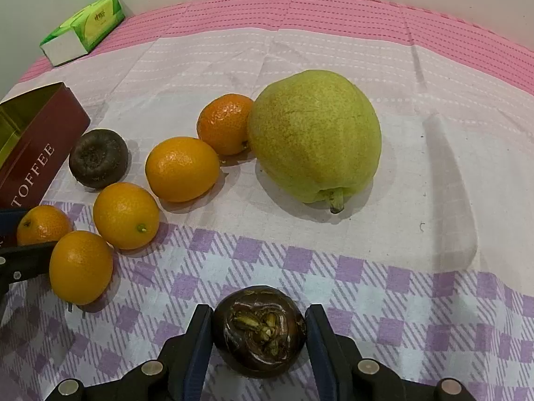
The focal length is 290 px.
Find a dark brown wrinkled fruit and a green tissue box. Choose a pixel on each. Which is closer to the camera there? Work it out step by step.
Dark brown wrinkled fruit: pixel (258, 328), depth ≈ 10.6 cm
Green tissue box: pixel (76, 37), depth ≈ 29.1 cm
Compare the depths: 10.6 < 29.1
Closer: dark brown wrinkled fruit
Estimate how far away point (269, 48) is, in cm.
23.0
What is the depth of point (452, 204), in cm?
13.1
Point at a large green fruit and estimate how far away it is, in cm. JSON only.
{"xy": [313, 129], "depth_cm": 10.7}
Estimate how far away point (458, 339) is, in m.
0.101
